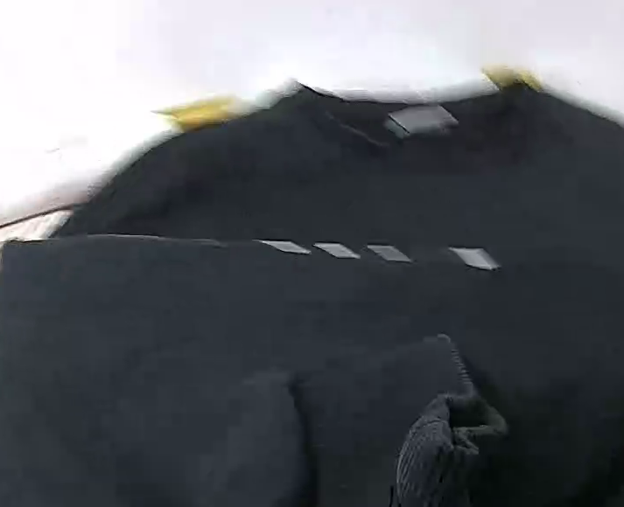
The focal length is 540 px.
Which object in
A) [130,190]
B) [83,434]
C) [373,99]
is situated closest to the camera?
[83,434]

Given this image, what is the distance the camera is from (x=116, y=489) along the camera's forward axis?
0.169 m

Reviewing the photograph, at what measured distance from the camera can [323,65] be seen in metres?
0.399

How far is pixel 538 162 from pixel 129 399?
274 millimetres

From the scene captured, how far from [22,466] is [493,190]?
0.279 m

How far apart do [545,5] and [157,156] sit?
0.321 metres

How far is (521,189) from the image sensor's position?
30.1cm

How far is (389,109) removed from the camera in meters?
0.362

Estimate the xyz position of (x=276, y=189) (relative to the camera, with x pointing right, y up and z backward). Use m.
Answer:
(-0.021, 0.038, -0.316)

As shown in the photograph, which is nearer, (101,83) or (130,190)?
(130,190)

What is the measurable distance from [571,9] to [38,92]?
0.429 meters

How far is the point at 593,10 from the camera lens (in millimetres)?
386

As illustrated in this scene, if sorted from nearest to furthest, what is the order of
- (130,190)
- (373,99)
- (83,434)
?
(83,434) < (130,190) < (373,99)

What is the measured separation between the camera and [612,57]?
41.3cm

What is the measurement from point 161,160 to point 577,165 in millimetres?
263

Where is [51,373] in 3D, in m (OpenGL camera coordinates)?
(-0.115, -0.046, -0.210)

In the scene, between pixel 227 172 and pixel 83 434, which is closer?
pixel 83 434

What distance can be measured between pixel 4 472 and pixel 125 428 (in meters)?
0.058

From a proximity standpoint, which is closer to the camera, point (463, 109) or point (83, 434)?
point (83, 434)

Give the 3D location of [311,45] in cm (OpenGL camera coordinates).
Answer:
(-0.6, 16.0, -39.1)

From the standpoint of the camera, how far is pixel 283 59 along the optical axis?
39.3 cm

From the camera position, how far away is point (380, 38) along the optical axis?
394 millimetres

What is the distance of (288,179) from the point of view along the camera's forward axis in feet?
1.051
